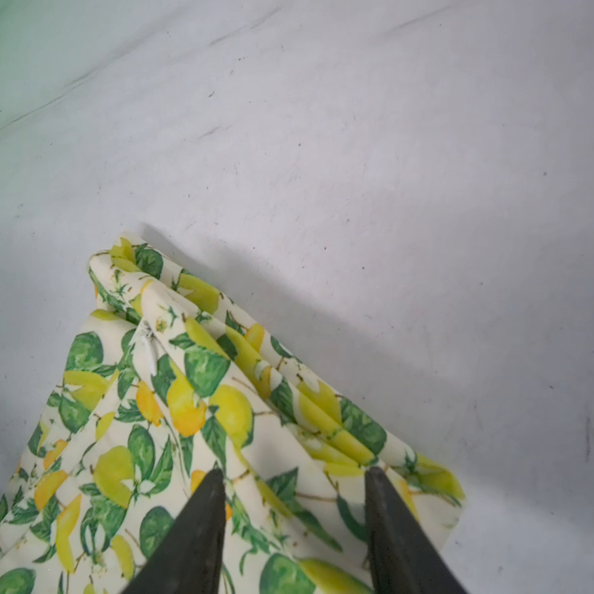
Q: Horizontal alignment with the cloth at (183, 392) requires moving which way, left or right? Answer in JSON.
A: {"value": "left"}
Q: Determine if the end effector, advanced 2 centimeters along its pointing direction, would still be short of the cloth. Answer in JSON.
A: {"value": true}
